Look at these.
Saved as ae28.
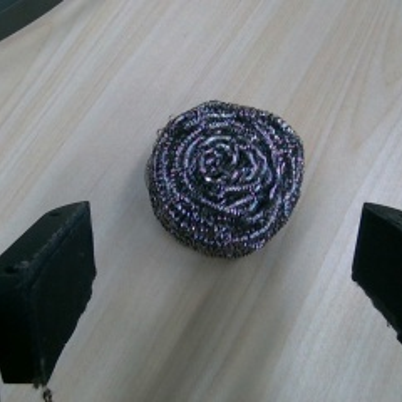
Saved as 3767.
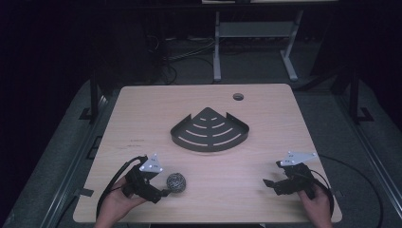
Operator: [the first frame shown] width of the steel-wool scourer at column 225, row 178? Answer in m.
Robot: 0.054
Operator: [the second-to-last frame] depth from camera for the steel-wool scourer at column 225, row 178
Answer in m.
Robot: 0.122
